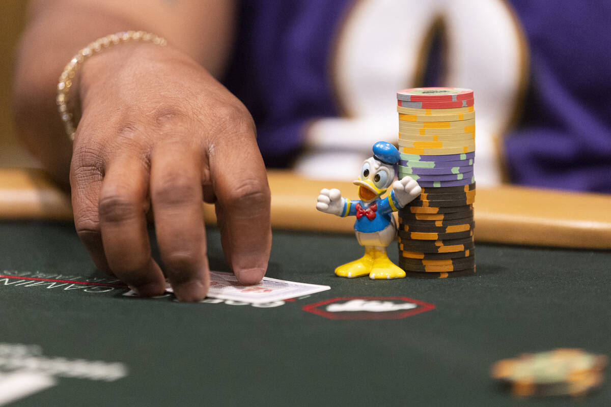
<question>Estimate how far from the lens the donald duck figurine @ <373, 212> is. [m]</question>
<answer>0.585 m.</answer>
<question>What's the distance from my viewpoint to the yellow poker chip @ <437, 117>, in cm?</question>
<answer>57.6 cm.</answer>
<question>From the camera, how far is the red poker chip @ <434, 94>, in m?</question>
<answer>0.580 m.</answer>
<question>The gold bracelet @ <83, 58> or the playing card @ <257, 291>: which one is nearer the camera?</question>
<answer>The playing card.</answer>
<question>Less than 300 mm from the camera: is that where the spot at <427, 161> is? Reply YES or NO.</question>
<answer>NO.</answer>
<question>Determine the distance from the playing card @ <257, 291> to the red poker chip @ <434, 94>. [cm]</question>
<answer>13.6 cm.</answer>
